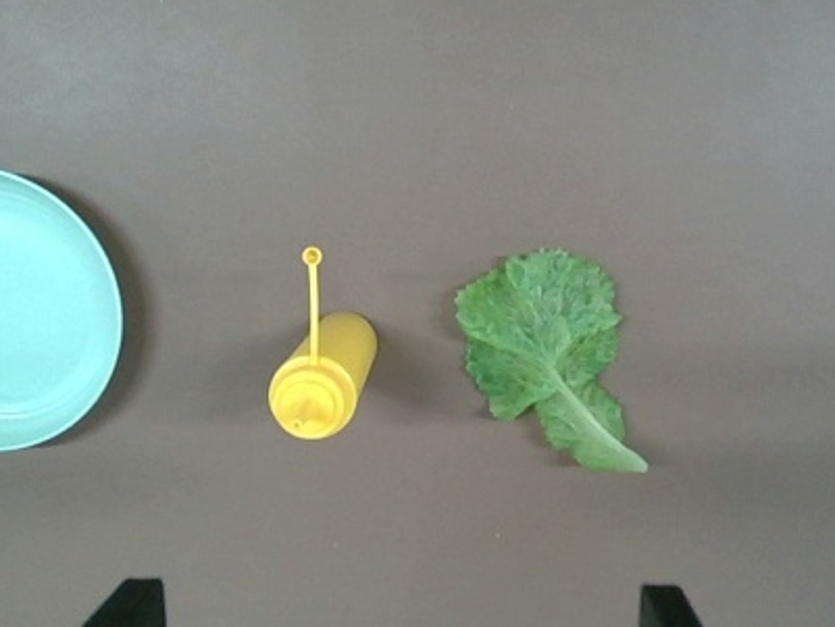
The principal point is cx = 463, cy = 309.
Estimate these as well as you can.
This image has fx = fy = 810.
Input: How is the green lettuce leaf positioned relative to the gripper's fingertips? Answer with x, y, z in mm, where the camera axes are x right, y up, z backward.
Output: (62, 54, -390)
Input: Please determine the vector pointing from the gripper's fingertips to the yellow squeeze bottle, with components in mm along the camera axes (x right, y up, z backward).
Output: (-66, 18, -259)
